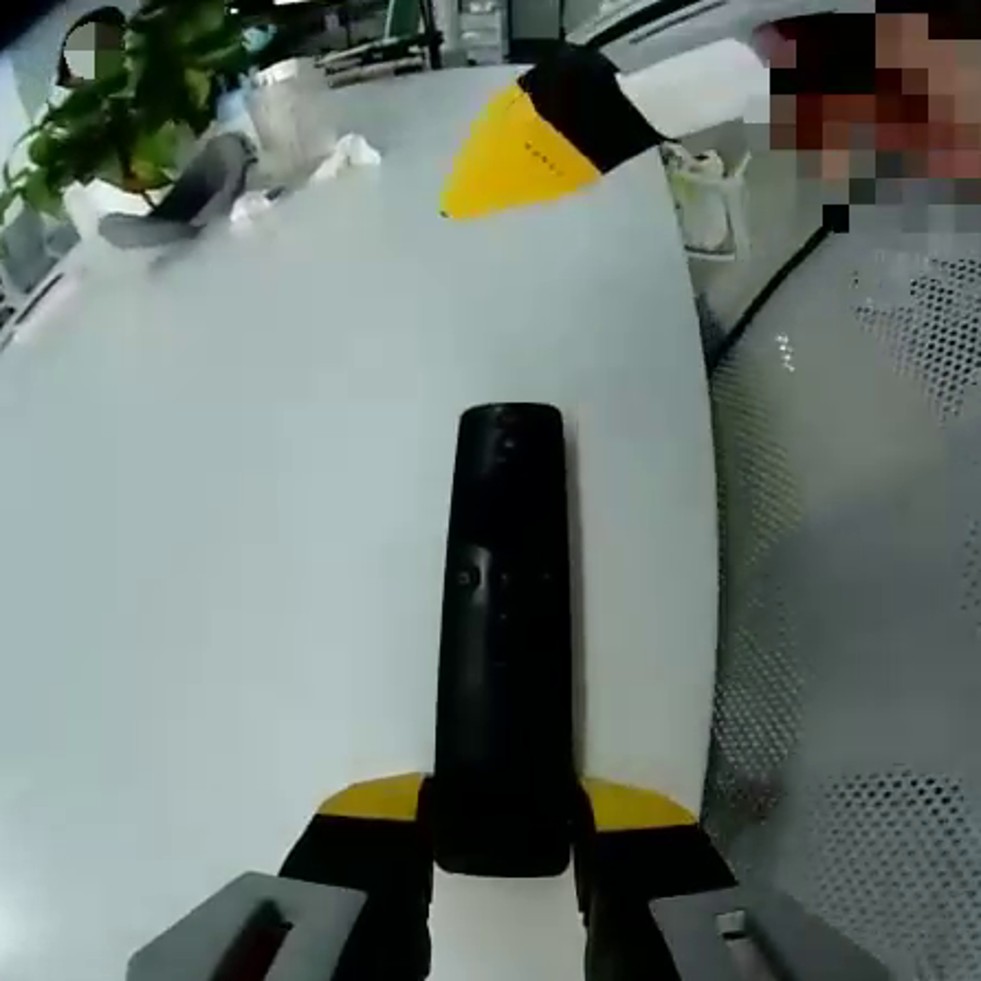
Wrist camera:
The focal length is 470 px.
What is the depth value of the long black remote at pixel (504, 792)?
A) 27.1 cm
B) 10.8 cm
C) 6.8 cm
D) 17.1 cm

B

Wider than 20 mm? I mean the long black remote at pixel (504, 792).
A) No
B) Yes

B

